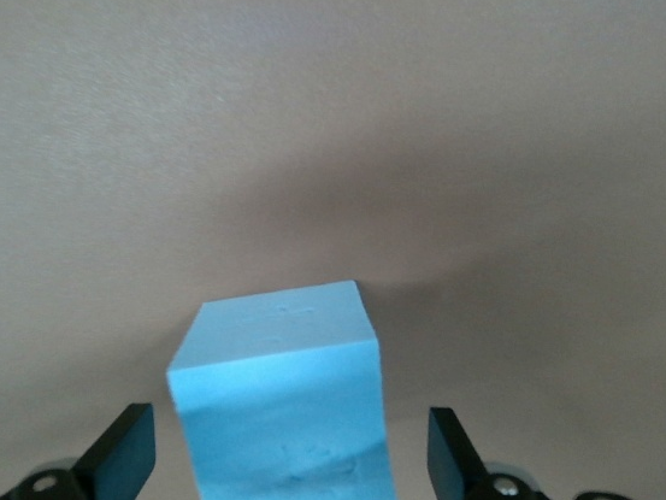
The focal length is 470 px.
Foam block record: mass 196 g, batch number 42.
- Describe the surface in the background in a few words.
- A plain, greyish-beige surface
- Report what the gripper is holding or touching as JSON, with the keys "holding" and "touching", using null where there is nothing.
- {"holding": null, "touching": null}
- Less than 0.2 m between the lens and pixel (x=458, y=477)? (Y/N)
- Y
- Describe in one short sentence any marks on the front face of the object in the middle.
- Its front face has a few small dents or scuffs.
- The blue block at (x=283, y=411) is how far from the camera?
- Looks like 0.132 m.
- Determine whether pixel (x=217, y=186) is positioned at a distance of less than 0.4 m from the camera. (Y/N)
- Y
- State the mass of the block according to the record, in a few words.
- 196 g
